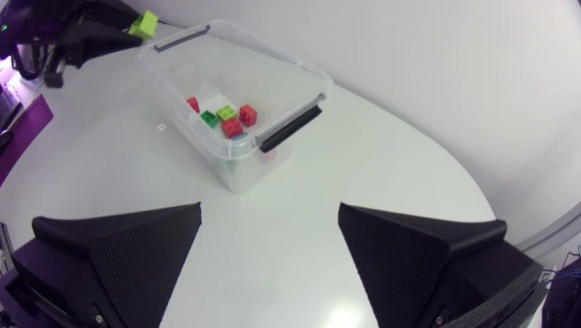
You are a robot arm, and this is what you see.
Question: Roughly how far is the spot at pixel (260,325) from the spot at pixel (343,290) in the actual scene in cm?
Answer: 13.8

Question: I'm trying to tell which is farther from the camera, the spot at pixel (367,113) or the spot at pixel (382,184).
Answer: spot at pixel (367,113)

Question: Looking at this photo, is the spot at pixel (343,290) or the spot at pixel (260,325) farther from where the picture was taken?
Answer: spot at pixel (343,290)

